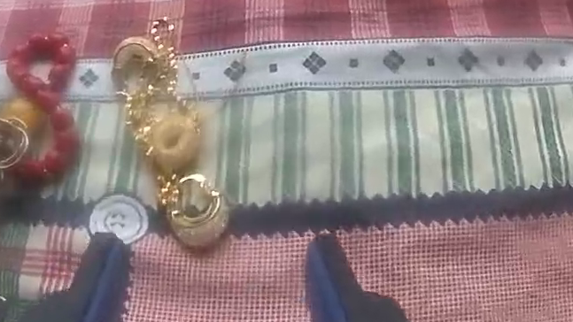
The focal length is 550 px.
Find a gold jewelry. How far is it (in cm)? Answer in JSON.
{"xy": [166, 126], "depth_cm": 21.6}
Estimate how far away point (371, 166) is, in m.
0.20
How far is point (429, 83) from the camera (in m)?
0.21
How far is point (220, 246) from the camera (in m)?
0.20
